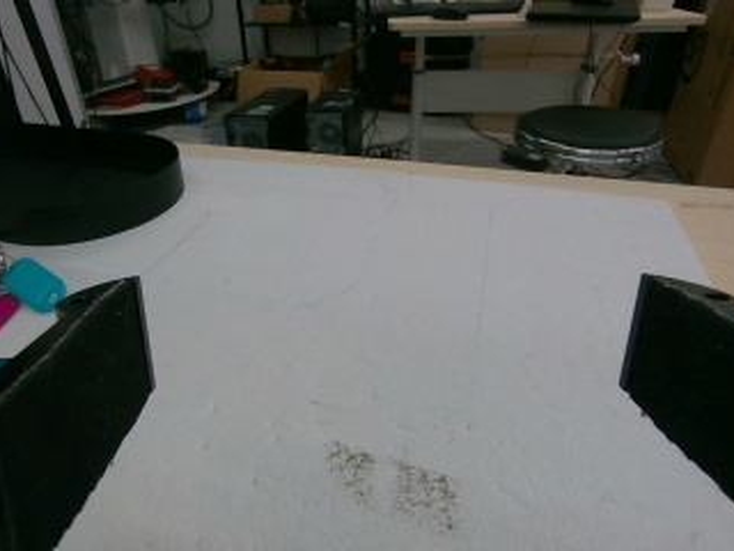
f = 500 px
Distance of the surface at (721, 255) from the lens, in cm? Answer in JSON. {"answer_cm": 35.7}
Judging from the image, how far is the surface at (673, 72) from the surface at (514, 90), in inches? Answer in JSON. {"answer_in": 39.6}
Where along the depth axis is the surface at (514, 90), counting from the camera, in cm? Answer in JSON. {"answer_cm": 186.7}
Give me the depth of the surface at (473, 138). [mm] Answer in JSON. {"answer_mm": 2560}
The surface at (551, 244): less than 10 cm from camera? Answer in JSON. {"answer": false}
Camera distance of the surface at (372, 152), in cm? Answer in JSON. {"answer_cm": 223.0}
